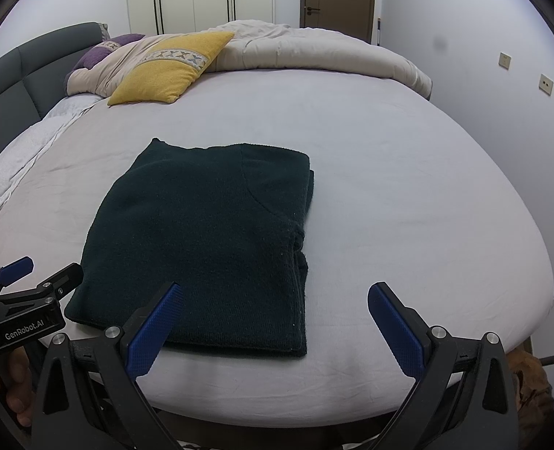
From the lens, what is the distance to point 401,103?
0.50 m

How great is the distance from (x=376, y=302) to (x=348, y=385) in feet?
0.27

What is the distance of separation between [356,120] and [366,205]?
9.88 inches

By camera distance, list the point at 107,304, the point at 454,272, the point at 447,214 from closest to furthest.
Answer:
the point at 107,304 → the point at 454,272 → the point at 447,214

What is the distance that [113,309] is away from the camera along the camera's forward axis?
136 millimetres

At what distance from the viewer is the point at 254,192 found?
0.21 m

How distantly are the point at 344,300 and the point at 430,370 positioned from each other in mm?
131

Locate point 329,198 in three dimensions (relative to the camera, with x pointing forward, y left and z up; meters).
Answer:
(0.259, -0.061, 0.031)

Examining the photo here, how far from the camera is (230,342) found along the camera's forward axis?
0.449ft

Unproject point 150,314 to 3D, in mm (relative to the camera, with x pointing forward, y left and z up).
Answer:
(79, 52, -38)

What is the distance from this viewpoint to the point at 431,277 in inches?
7.28

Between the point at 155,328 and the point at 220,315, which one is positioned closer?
the point at 155,328

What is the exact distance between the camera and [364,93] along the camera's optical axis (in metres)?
0.53

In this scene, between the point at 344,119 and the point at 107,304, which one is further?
the point at 344,119

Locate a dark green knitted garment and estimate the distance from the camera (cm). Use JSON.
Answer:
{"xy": [208, 241], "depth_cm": 18.0}

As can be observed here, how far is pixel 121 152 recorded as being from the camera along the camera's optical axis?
357 mm

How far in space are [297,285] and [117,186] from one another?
0.24 m

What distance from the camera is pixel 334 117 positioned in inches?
16.25
